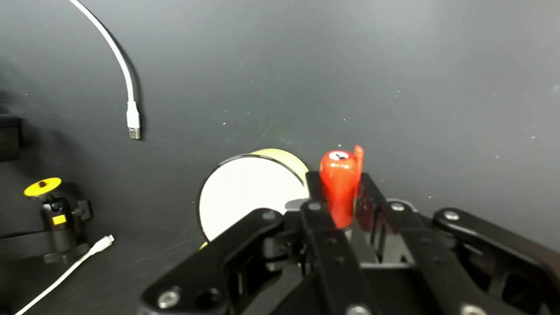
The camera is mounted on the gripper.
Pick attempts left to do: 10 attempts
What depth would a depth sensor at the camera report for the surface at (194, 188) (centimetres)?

Around 35.7 centimetres.

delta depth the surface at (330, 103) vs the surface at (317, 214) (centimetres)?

Around 19.5 centimetres.

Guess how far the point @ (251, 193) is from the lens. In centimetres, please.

Around 25.5 centimetres.

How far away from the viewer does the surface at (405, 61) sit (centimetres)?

Around 30.3 centimetres.

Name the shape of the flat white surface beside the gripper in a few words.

round, like a circle

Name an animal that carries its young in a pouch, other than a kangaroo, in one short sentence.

A wombat carries its young in a pouch.

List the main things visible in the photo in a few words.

gripper, red-orange object, white round item, cables, yellow-topped device

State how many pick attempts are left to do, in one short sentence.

There are 10 attempts left to do.

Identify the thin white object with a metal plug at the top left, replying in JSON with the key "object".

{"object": "USB cable"}

